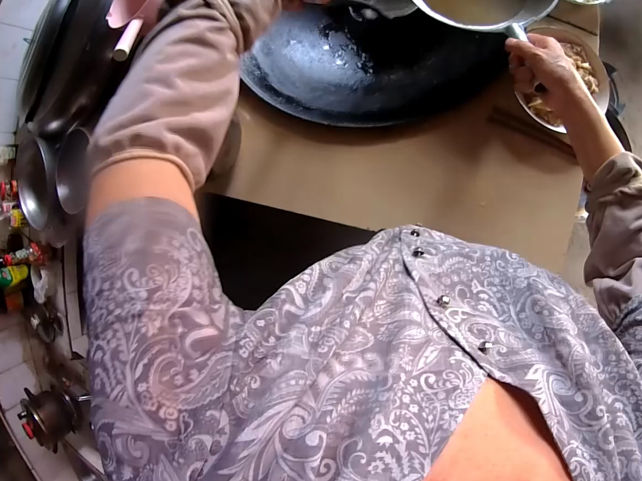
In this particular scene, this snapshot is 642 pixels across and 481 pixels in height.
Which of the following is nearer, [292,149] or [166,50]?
[166,50]

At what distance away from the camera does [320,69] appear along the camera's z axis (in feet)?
1.96

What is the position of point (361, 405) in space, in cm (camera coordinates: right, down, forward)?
(1.9, 8.6, 15.9)

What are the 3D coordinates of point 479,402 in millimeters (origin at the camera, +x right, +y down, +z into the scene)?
(86, 92, 158)

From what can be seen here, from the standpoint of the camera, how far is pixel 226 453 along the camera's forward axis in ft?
0.40

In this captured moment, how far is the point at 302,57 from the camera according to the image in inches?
23.73

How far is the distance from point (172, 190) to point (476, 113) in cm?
44.9

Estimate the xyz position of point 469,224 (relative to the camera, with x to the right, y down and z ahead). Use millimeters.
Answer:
(226, -25, 482)

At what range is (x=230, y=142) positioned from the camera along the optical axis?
522 mm

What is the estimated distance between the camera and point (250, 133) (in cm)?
57.4

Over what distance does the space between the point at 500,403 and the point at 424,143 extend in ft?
1.35

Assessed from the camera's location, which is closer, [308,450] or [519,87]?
[308,450]

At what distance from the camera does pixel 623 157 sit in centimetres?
22.9

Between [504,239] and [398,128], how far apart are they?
0.796ft

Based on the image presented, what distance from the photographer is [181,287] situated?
0.567ft

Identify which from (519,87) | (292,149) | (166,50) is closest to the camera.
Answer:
(166,50)

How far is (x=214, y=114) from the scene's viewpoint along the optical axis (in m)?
0.26

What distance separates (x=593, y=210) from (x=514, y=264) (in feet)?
0.45

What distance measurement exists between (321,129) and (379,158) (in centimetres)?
10.8

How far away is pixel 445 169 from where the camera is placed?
0.48 meters

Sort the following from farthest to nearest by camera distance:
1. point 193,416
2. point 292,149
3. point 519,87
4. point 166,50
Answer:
point 292,149
point 519,87
point 166,50
point 193,416

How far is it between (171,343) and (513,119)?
53.4cm

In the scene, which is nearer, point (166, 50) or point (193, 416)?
point (193, 416)
